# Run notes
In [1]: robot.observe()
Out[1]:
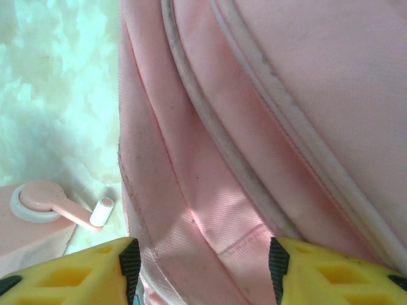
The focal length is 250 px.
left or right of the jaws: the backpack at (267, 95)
Right, judging by the image.

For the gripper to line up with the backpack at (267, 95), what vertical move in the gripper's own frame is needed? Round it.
Nudge it 2 in up.

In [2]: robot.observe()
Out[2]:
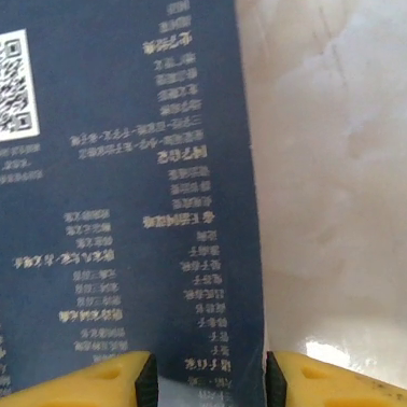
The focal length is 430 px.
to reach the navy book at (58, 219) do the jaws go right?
No.

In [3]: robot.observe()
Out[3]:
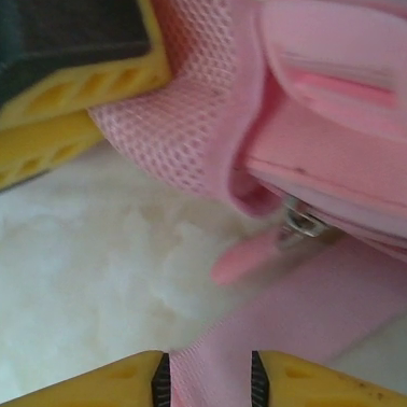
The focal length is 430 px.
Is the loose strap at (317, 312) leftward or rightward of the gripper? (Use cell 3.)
I'd say right.

